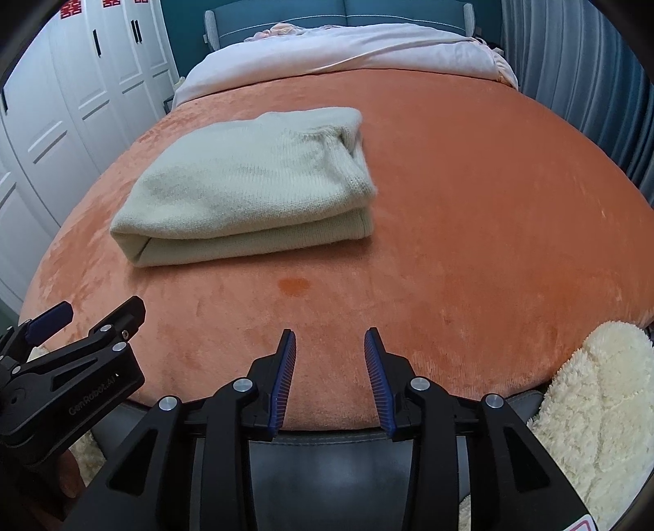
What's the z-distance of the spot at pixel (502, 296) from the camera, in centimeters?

Approximately 21.3 centimeters.

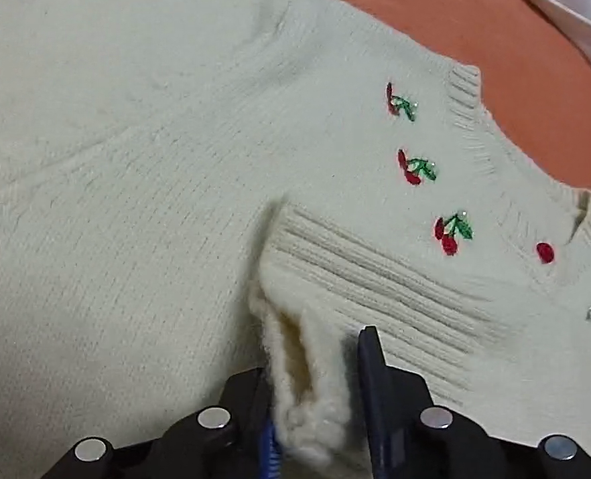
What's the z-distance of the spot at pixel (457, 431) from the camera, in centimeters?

Approximately 6.9 centimeters.

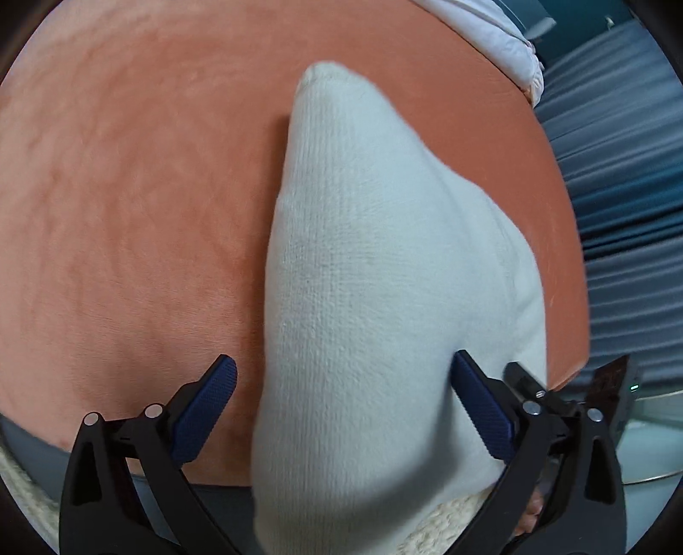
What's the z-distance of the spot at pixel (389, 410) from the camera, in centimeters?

Approximately 10.5 centimeters.

